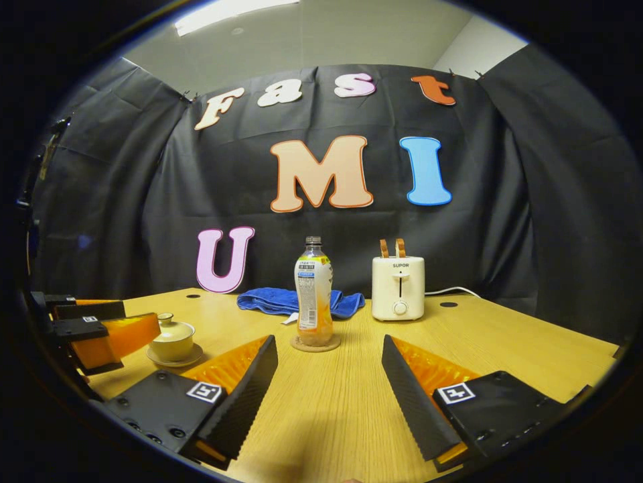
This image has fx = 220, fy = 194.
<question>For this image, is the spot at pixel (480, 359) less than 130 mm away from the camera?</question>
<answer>no</answer>
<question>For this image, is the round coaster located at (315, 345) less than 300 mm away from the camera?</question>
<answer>no</answer>
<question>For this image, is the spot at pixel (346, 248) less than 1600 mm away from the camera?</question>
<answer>yes</answer>
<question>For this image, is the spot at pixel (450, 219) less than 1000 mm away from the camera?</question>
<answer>yes</answer>
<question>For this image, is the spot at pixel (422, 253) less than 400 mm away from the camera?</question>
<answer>no</answer>
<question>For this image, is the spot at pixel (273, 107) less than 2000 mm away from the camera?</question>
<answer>yes</answer>
